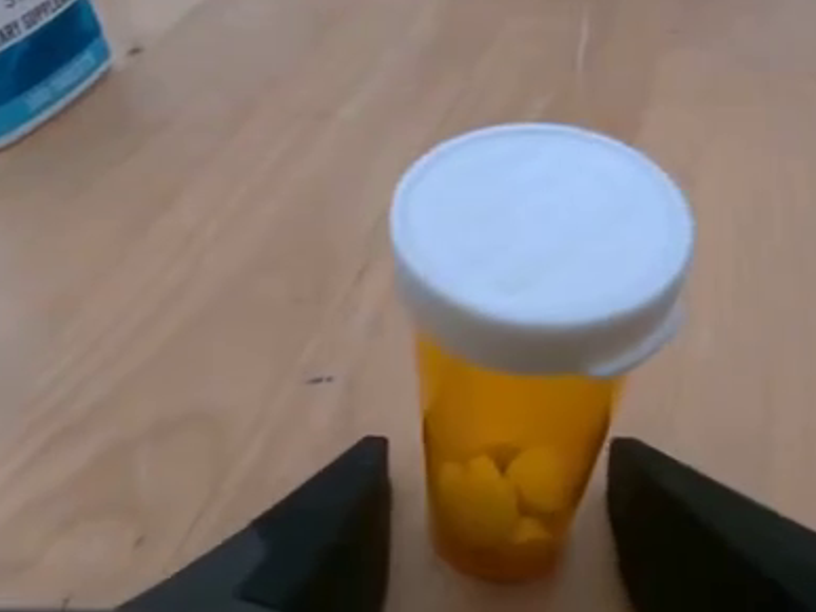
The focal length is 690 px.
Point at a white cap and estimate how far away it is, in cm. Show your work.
Position in the image: (542, 231)
Opposite edges: (393, 242), (690, 256)
Size in the image = √((690 - 393)² + (256 - 242)²) = 297 px
True size ≈ 2.4 cm
Distance from the camera = focal length · true size / size in the image = 690 · 2.4 / 297 = 5.6 cm
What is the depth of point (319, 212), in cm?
14.3
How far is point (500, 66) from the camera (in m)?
0.173
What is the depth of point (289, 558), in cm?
6.8
